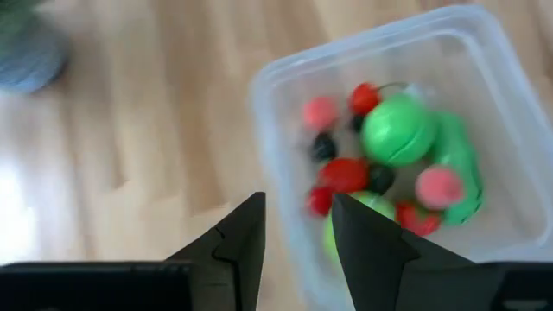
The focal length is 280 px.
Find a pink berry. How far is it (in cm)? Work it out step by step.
Location: (320, 109)
Endpoints: (304, 119), (336, 108)
Span in pixels = √((336 - 304)² + (119 - 108)²) = 34 px
True span ≈ 2.8 cm
Depth = focal length · true span / span in pixels = 280 · 2.8 / 34 = 23.1 cm
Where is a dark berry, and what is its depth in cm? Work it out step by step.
Location: (323, 150)
Endpoints: (324, 133), (324, 160)
Span in pixels = 160 - 133 = 27 px
True span ≈ 2.2 cm
Depth = focal length · true span / span in pixels = 280 · 2.2 / 27 = 22.8 cm
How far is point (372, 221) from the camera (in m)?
0.08
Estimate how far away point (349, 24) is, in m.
0.26
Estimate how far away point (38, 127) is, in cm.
28.0
